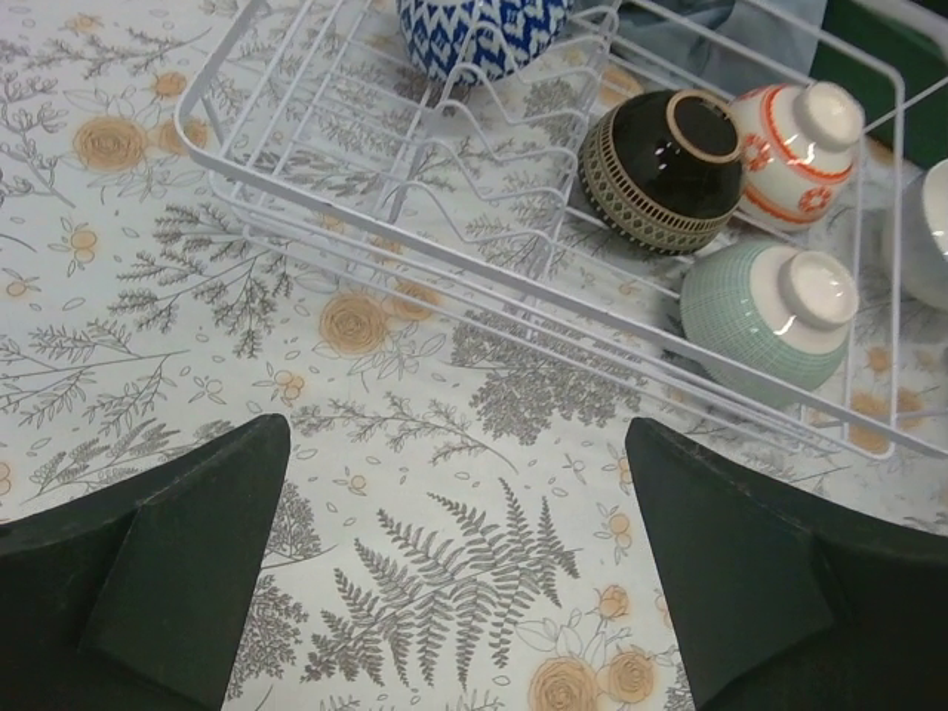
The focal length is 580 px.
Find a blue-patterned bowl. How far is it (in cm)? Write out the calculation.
Location: (436, 25)
Endpoints: (406, 40), (553, 40)
Size in the image = 553 - 406 = 147 px
Physical size ≈ 9.0 cm
Depth = focal length · physical size / size in the image = 580 · 9.0 / 147 = 35.5 cm
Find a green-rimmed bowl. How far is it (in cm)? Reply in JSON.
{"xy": [768, 304], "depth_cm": 33.3}
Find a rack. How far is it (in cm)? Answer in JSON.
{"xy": [387, 178], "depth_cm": 37.5}
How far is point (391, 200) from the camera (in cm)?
37.7
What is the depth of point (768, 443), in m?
0.387
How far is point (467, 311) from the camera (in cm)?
36.6
